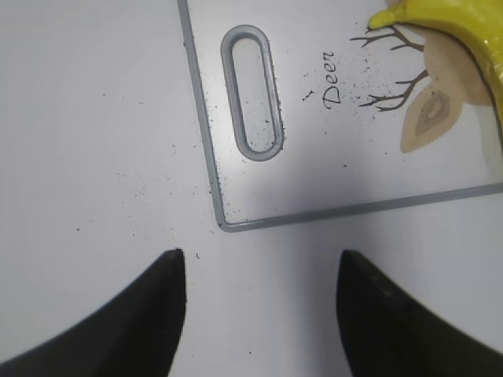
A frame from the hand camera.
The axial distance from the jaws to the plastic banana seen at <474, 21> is 0.192 m.
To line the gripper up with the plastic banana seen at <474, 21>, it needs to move 0.150 m to the right.
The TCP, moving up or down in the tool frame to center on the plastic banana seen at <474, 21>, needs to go 0.079 m up.
